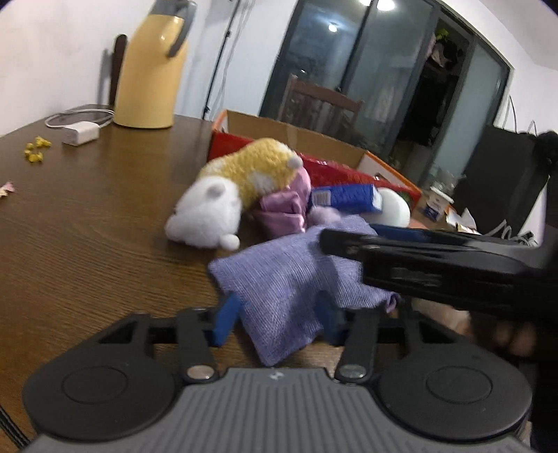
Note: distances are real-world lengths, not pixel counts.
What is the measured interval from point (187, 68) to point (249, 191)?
6.010 ft

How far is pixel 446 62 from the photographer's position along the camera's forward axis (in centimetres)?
207.3

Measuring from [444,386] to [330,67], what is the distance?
2241mm

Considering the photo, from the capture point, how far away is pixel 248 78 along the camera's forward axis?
168.1 centimetres

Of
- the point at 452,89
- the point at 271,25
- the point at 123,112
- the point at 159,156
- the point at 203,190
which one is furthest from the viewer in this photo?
the point at 452,89

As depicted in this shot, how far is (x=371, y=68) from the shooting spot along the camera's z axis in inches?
69.60

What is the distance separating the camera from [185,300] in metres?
0.17

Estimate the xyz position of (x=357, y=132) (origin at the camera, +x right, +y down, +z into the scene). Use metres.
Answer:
(0.700, -0.892, 2.105)

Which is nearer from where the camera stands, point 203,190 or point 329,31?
point 203,190

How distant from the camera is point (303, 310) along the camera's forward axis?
0.16m

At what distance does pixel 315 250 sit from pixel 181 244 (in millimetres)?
112

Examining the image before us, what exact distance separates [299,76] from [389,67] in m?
0.81

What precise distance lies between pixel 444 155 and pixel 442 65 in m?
1.20

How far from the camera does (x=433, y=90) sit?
200.1 cm

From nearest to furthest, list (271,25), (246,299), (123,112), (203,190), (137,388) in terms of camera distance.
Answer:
(137,388)
(246,299)
(203,190)
(123,112)
(271,25)

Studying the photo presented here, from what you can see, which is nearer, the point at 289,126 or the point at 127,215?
the point at 127,215

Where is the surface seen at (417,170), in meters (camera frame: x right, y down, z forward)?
(1.447, -0.649, 2.378)

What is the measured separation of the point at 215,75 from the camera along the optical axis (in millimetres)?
1493

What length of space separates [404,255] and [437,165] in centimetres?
270.3

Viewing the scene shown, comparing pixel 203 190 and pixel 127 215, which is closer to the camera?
pixel 203 190

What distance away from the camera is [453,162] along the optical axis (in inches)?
86.27

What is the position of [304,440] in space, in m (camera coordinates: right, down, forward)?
(0.005, 0.039, 0.038)

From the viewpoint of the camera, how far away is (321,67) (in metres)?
1.77
